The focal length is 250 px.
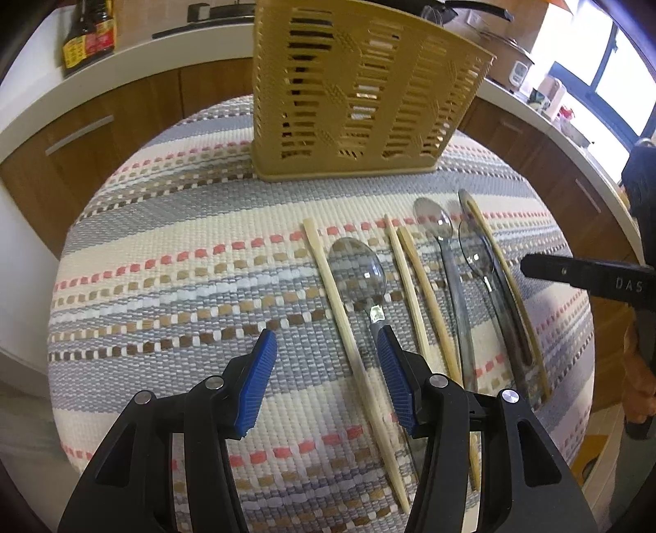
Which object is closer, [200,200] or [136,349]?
[136,349]

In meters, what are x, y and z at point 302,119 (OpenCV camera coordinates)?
(-0.017, -0.103, 0.148)

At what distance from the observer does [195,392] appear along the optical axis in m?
0.068

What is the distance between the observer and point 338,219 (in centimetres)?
18.0

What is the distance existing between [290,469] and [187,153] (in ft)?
0.857

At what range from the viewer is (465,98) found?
156 mm

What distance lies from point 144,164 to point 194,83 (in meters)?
0.154

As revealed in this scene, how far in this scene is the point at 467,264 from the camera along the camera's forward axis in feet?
0.594

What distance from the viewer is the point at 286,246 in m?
0.162

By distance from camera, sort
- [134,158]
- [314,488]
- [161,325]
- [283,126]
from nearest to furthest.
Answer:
[314,488]
[161,325]
[283,126]
[134,158]

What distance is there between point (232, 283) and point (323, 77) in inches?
5.50

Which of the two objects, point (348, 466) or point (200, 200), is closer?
point (348, 466)

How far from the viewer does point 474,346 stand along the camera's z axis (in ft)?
0.483

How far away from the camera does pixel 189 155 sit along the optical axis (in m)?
0.195

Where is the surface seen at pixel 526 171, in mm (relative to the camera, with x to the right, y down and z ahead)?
(767, -388, 690)

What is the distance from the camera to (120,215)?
5.98 inches

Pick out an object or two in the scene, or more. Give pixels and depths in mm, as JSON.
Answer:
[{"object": "striped woven cloth", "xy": [163, 262], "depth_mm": 141}, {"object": "tan slotted utensil basket", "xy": [361, 94], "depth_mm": 138}]
